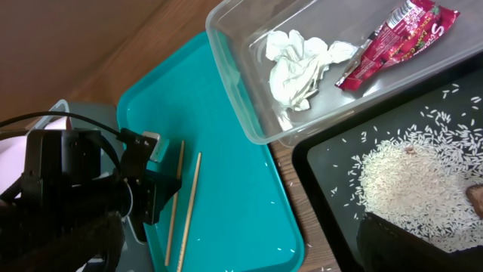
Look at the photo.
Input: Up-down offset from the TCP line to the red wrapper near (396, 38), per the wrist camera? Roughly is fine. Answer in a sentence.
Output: Seen from the wrist camera, the red wrapper near (396, 38) sits off the gripper axis vertically, at 2 in up.
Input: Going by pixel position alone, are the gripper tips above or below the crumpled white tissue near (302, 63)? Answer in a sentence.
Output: The gripper tips appear below the crumpled white tissue near (302, 63) in the camera image.
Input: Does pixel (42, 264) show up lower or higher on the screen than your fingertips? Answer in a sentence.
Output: In the 2D image, pixel (42, 264) appears lower than the fingertips.
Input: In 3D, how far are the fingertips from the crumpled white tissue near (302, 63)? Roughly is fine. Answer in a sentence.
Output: The gap between the jaw tips and the crumpled white tissue near (302, 63) is about 11 in.
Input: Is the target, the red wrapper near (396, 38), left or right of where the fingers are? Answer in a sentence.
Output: Measured against the claw, the red wrapper near (396, 38) lies right.
